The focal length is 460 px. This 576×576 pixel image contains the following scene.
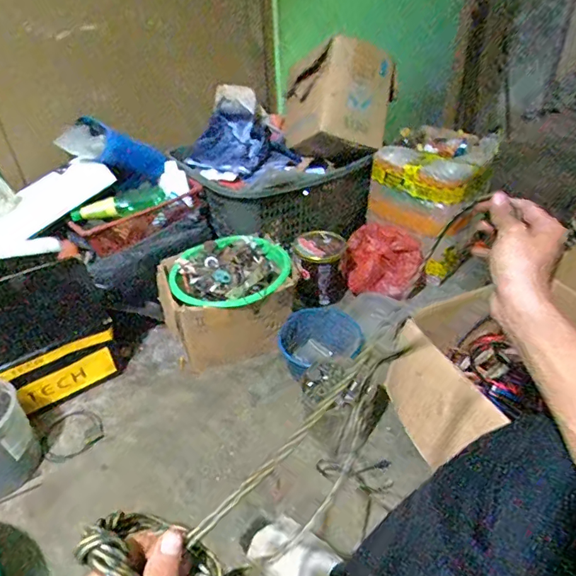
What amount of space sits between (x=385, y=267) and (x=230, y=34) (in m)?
0.814

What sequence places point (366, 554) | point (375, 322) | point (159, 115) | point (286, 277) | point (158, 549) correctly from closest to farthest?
point (158, 549) → point (366, 554) → point (286, 277) → point (375, 322) → point (159, 115)

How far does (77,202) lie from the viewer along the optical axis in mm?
1084

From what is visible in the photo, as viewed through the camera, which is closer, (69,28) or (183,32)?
(69,28)

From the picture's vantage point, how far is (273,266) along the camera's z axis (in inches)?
43.34

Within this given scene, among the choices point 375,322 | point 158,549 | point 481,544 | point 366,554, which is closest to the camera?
point 158,549

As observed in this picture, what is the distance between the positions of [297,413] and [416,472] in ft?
0.882

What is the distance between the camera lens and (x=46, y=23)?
1074mm

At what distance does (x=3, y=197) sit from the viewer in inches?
40.61

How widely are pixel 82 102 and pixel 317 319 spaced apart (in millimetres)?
834

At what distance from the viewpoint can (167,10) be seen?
126.1 centimetres

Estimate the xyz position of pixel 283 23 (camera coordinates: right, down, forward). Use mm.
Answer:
(-15, -857, 1485)

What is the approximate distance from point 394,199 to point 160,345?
740mm

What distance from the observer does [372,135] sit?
1248 millimetres

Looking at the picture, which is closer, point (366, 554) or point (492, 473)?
point (492, 473)

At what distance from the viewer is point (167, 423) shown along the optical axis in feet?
3.095

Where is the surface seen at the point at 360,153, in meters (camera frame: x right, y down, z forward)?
(0.199, -0.371, 1.263)

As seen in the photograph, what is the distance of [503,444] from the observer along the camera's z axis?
0.476 m

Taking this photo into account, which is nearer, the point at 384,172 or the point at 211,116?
the point at 384,172

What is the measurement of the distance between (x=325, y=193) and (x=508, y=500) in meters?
1.039

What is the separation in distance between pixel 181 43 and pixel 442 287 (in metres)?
0.996

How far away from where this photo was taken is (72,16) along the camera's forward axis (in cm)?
108.8

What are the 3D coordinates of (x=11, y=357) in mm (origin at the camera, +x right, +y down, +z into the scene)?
(-548, 137, 907)
